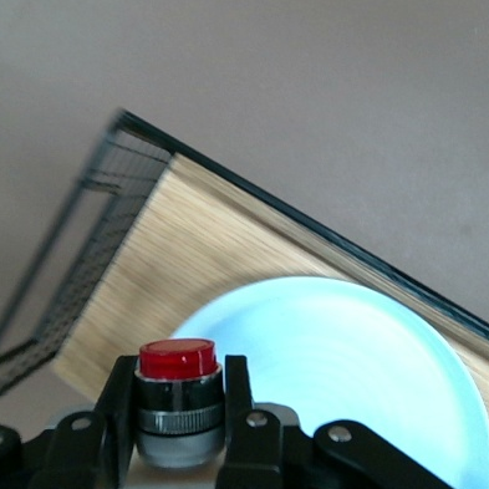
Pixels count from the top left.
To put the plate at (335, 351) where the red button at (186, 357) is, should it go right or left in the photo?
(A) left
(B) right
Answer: (A) left
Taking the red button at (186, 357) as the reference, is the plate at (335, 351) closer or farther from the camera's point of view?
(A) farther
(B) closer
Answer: (A) farther
